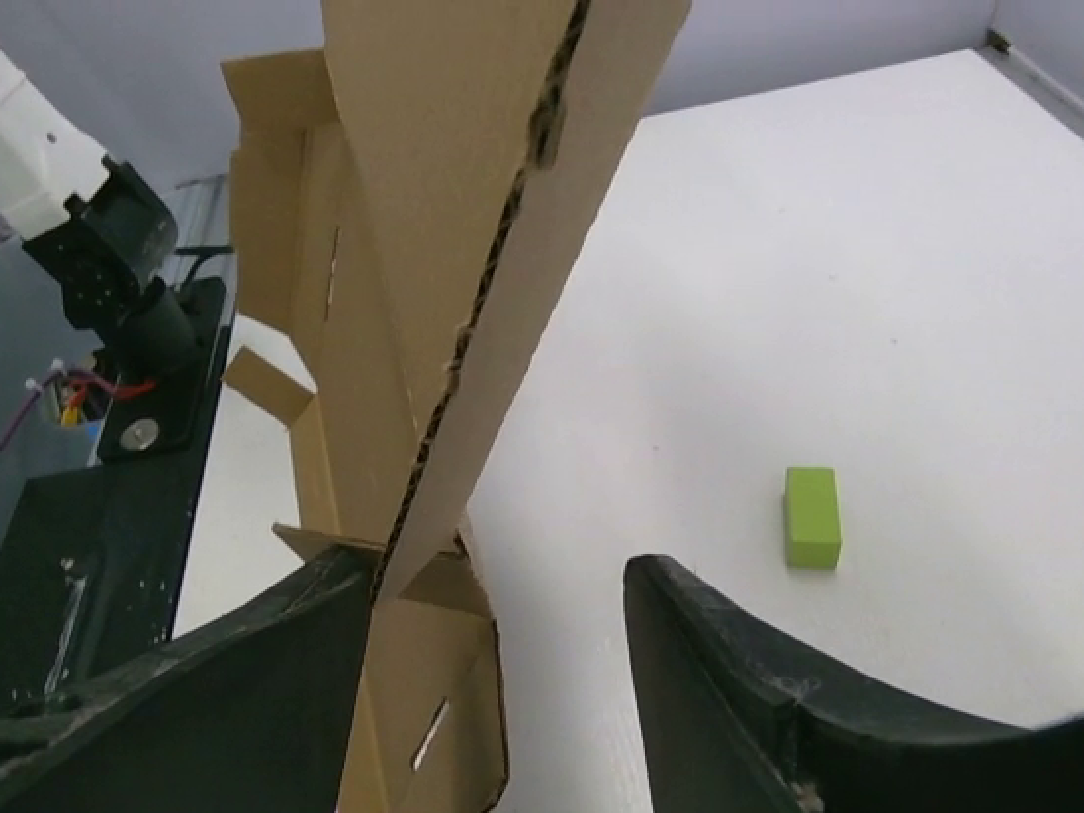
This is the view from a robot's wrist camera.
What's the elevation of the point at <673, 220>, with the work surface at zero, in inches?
0.0 inches
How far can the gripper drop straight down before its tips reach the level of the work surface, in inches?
9.7 inches
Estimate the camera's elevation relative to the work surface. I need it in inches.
14.6 inches
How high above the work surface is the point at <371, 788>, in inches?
4.4 inches
